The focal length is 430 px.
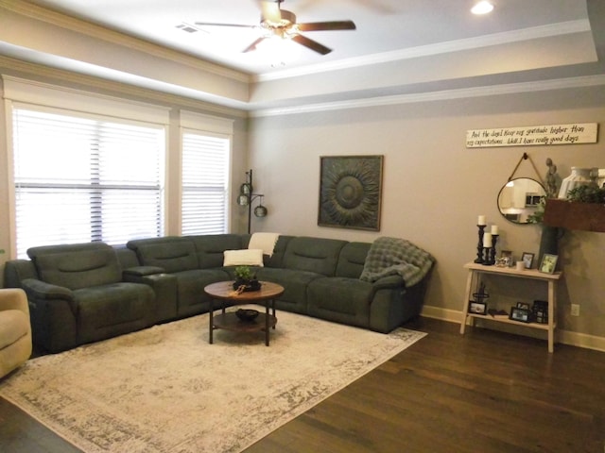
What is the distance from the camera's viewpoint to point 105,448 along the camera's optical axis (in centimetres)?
236

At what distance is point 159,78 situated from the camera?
476 centimetres

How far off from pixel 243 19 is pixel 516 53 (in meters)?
2.50

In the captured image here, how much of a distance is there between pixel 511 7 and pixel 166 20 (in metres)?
2.91

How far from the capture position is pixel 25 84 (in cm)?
418

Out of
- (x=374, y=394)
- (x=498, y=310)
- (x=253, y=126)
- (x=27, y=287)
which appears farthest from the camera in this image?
(x=253, y=126)

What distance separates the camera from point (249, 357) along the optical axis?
12.1 feet

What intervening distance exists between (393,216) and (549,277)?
1871mm

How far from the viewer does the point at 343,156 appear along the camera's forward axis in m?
5.68

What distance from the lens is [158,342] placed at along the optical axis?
401 centimetres

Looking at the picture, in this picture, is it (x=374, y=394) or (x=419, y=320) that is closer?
(x=374, y=394)

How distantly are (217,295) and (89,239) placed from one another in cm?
191

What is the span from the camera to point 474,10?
3449 mm

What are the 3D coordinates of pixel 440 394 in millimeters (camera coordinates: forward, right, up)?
(3158, 1009, -1229)

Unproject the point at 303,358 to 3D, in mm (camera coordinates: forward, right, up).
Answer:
(3729, 12, -1134)

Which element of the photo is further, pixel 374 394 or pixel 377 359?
pixel 377 359

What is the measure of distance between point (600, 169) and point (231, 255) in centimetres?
413

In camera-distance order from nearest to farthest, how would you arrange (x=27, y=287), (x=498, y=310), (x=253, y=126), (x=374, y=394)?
(x=374, y=394) < (x=27, y=287) < (x=498, y=310) < (x=253, y=126)

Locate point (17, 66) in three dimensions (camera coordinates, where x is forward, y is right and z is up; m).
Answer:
(4.11, -2.70, 1.52)

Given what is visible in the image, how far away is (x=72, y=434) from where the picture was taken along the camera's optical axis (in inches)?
97.9

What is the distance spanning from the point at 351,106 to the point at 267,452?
14.2 ft

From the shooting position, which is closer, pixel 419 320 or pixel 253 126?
pixel 419 320

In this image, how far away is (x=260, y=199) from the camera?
21.6 feet
